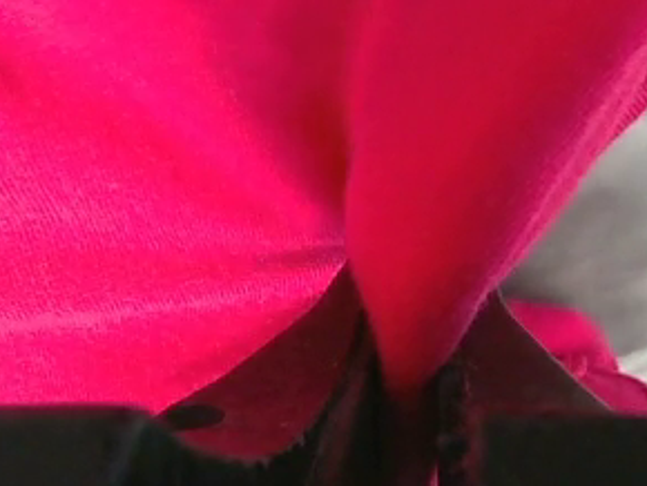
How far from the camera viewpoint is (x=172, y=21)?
0.389 ft

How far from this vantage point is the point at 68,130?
0.131m

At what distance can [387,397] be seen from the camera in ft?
0.314

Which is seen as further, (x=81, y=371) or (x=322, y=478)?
(x=81, y=371)

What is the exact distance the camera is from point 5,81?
0.410 ft

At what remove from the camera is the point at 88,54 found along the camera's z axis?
4.78 inches

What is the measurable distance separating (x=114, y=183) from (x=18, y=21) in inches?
1.19

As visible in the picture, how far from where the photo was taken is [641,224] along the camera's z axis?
160 mm

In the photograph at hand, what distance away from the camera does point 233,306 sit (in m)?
0.161

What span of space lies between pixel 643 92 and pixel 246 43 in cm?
6.0

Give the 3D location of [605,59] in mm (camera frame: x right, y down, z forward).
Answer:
(39, -25, 115)

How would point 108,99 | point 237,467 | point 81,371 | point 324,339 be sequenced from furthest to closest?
point 81,371 → point 108,99 → point 324,339 → point 237,467

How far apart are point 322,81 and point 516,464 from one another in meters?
0.098

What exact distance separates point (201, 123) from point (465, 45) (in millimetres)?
40

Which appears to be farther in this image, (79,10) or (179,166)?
(179,166)

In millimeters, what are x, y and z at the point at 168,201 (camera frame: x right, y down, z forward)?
(-24, -7, 143)

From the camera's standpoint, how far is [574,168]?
128mm

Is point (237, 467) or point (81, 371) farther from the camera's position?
point (81, 371)

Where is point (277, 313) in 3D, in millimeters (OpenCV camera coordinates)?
(-8, 12, 162)

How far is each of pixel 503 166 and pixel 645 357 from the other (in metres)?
0.097

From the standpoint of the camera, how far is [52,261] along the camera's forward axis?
148 millimetres

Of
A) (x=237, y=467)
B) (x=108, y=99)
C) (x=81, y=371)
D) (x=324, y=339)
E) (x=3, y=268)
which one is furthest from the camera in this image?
(x=81, y=371)
